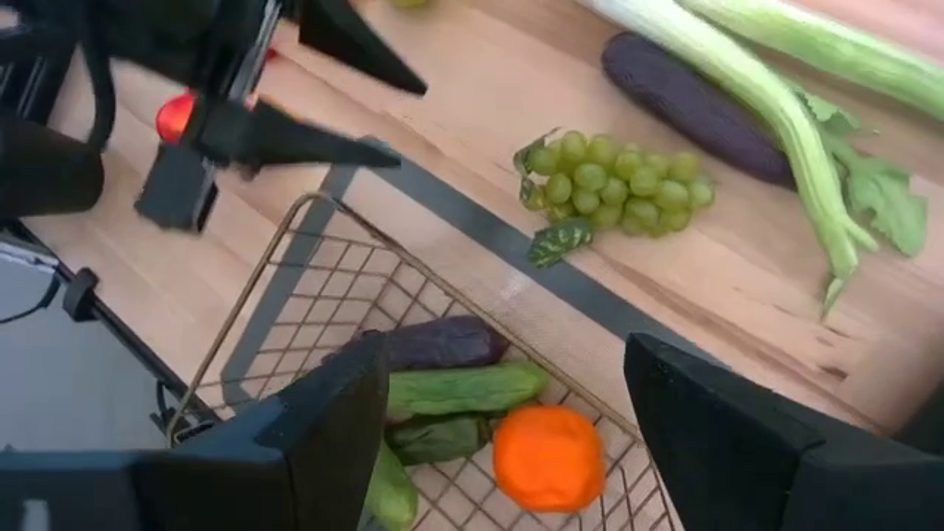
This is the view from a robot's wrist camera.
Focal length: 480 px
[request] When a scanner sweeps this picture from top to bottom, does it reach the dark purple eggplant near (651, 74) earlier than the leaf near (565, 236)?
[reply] Yes.
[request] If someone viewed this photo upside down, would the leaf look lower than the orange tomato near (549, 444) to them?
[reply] Yes.
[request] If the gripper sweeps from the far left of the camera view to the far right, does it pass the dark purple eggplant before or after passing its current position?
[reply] After.
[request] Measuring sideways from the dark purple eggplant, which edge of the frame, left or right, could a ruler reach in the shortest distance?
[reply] Right.
